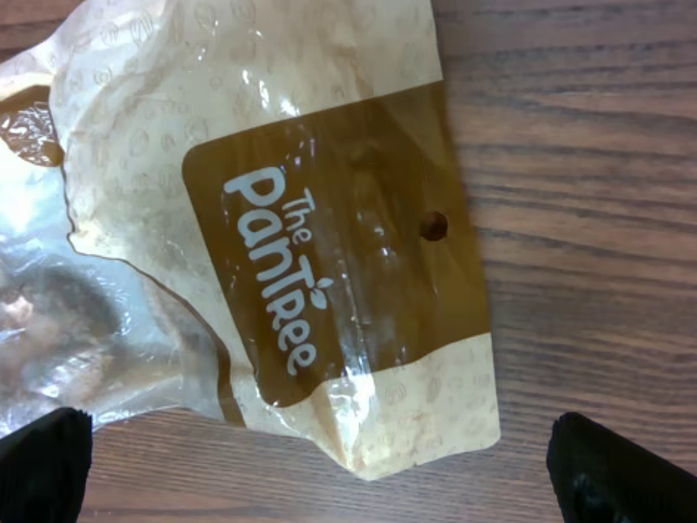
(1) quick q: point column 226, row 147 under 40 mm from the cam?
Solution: No
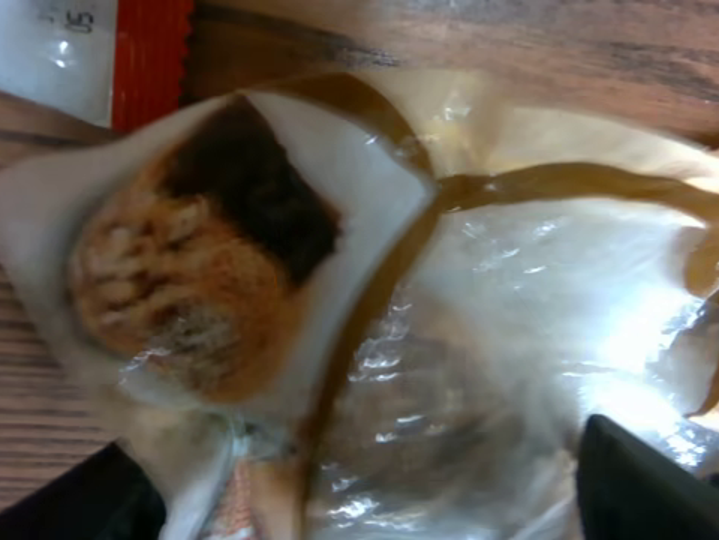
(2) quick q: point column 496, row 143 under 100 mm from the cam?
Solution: Yes
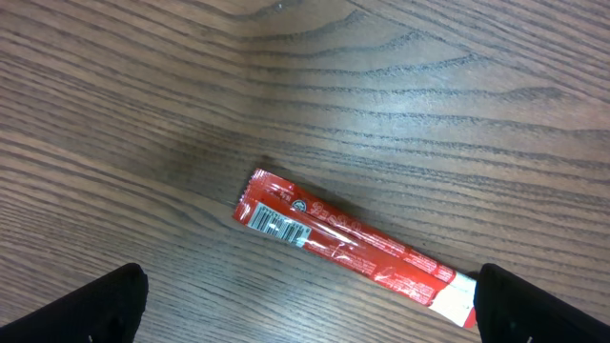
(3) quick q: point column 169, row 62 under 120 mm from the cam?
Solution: No
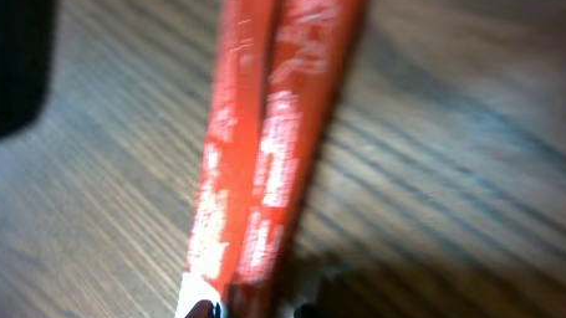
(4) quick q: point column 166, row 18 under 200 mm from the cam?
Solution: Yes
